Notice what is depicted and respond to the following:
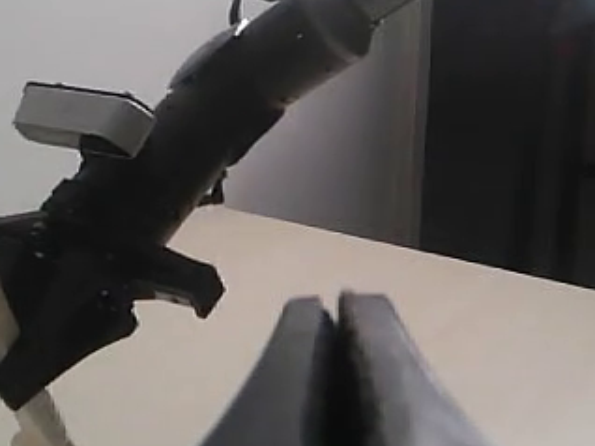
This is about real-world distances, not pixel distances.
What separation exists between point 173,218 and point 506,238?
1711mm

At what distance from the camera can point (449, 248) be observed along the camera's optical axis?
1890 mm

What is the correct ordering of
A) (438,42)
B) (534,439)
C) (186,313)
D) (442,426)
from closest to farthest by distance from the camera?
(442,426) → (534,439) → (186,313) → (438,42)

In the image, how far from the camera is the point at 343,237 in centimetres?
111.7

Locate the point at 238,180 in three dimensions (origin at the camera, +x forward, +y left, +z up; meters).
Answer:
(1.236, 0.079, 0.057)

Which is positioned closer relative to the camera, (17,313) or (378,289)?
(17,313)

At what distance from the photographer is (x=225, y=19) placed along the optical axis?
1.132 meters

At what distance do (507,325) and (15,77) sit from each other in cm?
52.9

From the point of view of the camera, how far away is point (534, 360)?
2.655 ft

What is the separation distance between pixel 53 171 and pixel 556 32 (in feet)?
4.166

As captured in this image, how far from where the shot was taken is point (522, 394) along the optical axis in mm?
751

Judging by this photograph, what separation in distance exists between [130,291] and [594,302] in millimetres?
595

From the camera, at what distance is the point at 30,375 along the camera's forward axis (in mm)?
457

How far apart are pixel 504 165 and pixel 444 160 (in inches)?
10.76

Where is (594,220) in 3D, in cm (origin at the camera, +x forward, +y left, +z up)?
(227.1, -73.2, 0.7)

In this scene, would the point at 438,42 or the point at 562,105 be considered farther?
the point at 562,105

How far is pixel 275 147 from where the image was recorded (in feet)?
4.238

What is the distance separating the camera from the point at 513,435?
692 mm

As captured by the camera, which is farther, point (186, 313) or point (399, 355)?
point (186, 313)

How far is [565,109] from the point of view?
6.715ft

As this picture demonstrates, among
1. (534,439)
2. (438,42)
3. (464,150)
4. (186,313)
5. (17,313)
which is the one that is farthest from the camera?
(464,150)

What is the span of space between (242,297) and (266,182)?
0.379 metres

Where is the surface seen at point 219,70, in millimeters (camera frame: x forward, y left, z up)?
(486, 42, 81)
